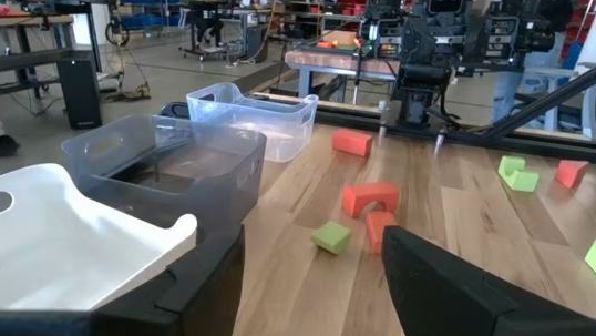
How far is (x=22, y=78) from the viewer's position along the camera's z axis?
3371 mm

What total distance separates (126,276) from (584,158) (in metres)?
0.751

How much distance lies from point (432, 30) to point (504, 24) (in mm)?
94

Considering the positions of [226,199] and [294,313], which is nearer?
[294,313]

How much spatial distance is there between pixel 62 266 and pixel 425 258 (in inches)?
13.63

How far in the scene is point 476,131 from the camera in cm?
68.9

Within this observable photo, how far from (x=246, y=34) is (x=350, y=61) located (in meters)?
3.042

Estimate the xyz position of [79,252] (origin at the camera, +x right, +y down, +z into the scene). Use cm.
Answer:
(-21.3, 8.2, 33.7)

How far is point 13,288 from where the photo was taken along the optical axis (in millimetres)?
289

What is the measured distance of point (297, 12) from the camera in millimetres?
3913

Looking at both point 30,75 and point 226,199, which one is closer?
point 226,199

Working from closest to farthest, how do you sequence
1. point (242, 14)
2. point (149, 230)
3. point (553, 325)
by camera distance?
point (553, 325)
point (149, 230)
point (242, 14)

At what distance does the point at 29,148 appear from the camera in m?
2.621

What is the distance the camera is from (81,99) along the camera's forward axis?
119.41 inches

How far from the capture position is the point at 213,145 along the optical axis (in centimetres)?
48.7

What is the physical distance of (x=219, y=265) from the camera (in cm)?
7.7

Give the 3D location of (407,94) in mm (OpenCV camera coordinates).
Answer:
(212, -142, 711)

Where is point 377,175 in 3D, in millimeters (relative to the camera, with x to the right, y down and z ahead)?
(118, 12, 543)

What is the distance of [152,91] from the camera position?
11.576 feet

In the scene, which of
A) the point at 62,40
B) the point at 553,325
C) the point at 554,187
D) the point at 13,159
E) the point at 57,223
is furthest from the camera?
the point at 62,40

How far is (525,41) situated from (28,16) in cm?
363.6

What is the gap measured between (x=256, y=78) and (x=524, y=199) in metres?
3.762
